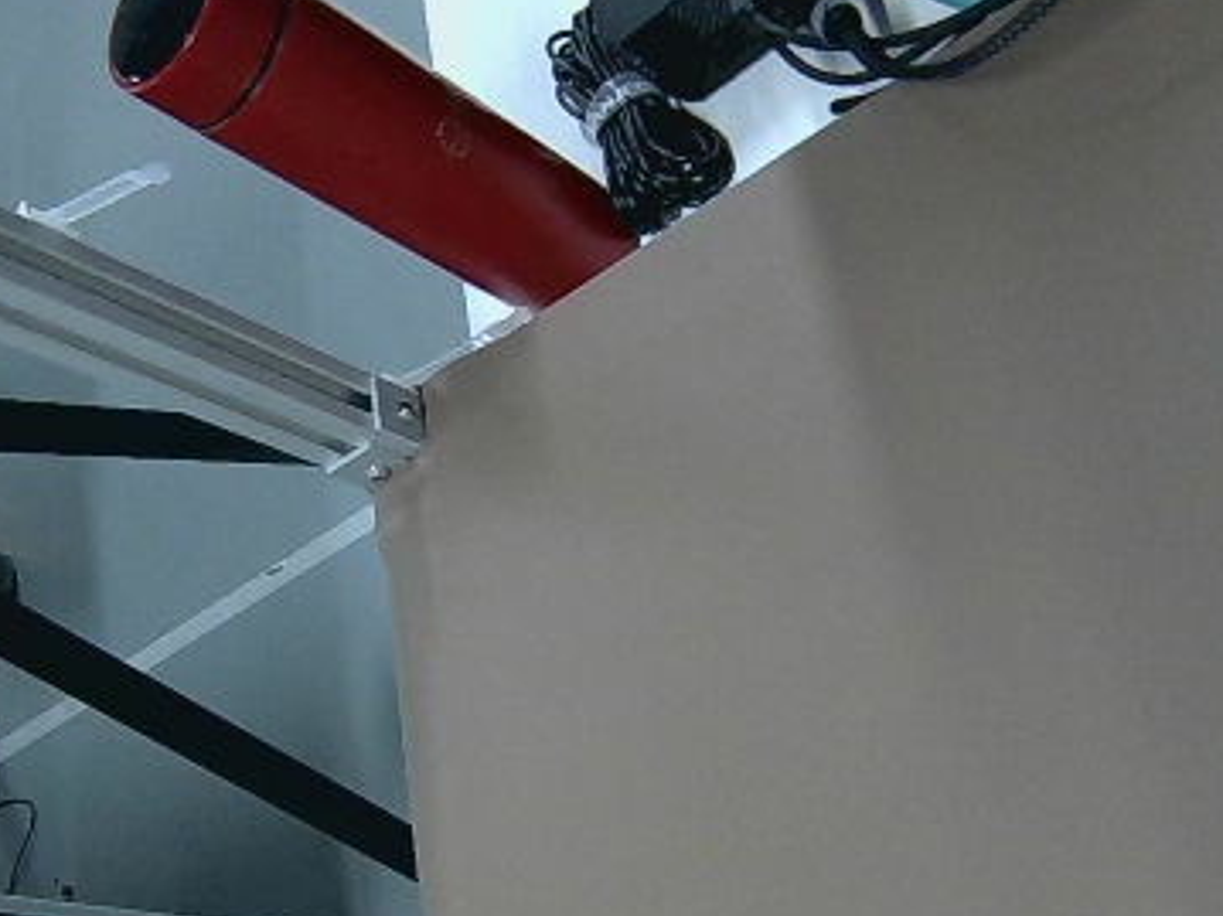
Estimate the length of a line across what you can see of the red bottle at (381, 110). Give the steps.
Actual size ≈ 6.5 cm
Edges: (322, 201), (414, 62)
Size in the image = √((414 − 322)² + (201 − 62)²) = 167 px
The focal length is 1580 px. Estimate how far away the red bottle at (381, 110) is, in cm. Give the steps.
Distance from the camera = focal length × actual size ÷ size in the image = 1580 × 6.5 ÷ 167 = 61.5 cm
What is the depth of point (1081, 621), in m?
0.465
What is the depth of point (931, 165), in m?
0.535
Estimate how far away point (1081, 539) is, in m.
0.470
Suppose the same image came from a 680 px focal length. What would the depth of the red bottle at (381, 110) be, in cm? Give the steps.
Distance from the camera = focal length × actual size ÷ size in the image = 680 × 6.5 ÷ 167 = 26.5 cm
